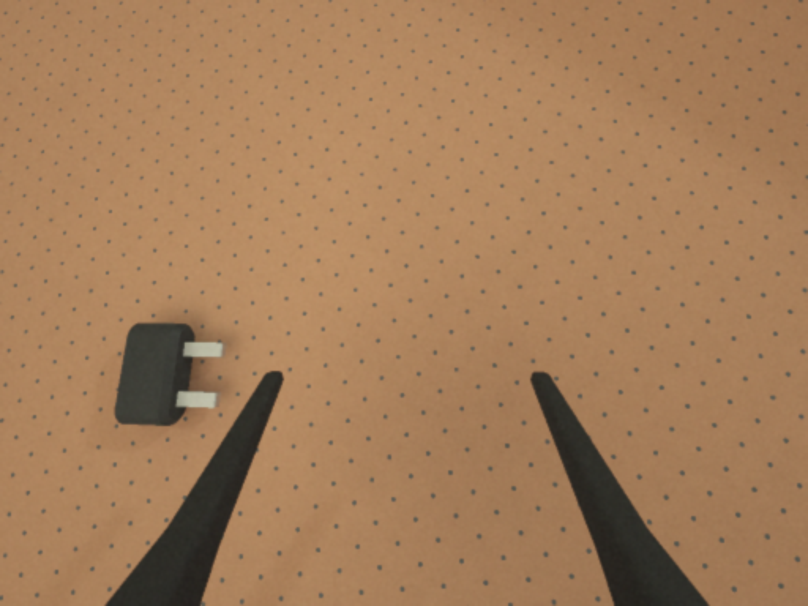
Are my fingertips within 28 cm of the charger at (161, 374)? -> yes
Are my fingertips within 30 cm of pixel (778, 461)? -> yes
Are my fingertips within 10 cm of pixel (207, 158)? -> no
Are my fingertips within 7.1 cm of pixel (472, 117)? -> no
